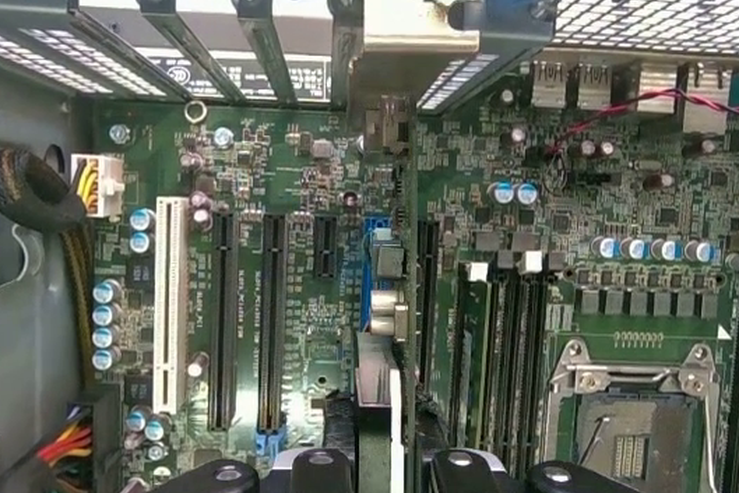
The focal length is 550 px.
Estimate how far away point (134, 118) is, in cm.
22.0
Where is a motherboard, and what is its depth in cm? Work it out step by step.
Pixel: (579, 268)
Edge pixels: (97, 279), (737, 315)
Span in pixels = sqrt((737 - 97)**2 + (315 - 279)**2) = 641 px
Actual span ~ 27.2 cm
Distance from the camera = focal length * actual span / span in pixels = 550 * 27.2 / 641 = 23.3 cm
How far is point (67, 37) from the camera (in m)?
0.131
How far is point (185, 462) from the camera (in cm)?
23.1
